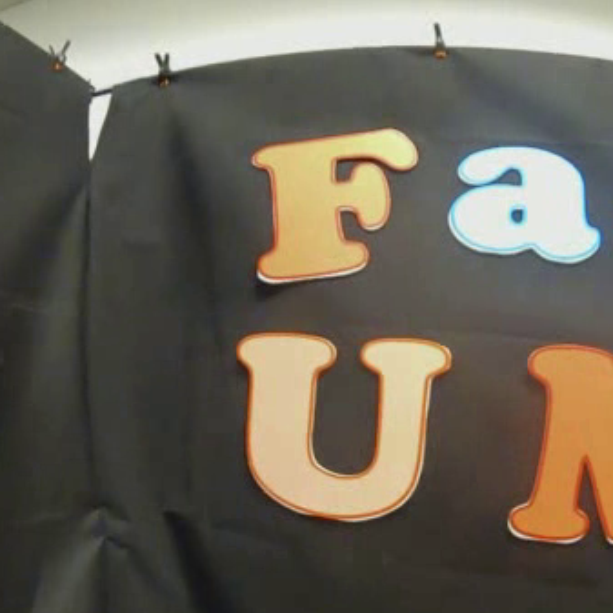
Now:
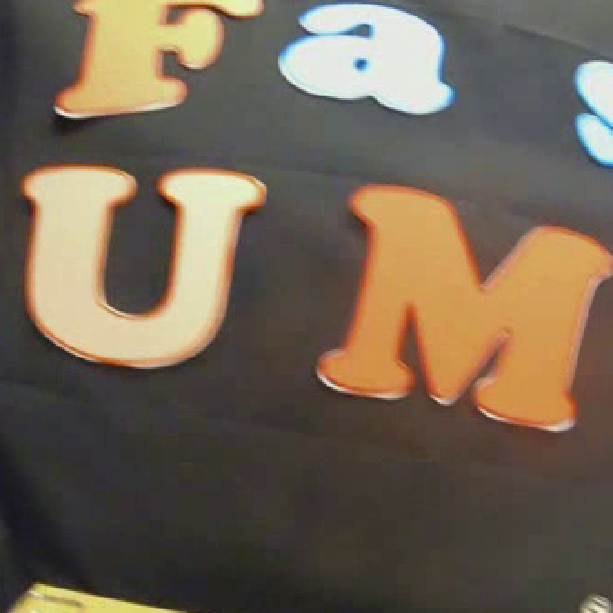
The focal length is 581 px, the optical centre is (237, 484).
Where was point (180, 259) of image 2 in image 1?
[382, 423]
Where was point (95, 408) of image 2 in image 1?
[307, 555]
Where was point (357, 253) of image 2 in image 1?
[537, 412]
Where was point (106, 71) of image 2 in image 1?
[295, 234]
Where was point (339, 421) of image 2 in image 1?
[524, 564]
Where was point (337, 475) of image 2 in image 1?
[525, 611]
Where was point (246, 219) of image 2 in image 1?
[436, 382]
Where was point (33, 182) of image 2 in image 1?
[244, 347]
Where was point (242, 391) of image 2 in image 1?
[439, 540]
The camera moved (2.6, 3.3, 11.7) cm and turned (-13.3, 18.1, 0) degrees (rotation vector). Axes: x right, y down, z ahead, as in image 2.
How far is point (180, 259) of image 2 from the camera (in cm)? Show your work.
Same point in image 1: (382, 423)
Lens distortion: too large to triangulate
Estimated depth ≈ 73.3 cm
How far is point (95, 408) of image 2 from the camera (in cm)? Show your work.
Same point in image 1: (307, 555)
Lens distortion: too large to triangulate
Estimated depth ≈ 82.3 cm
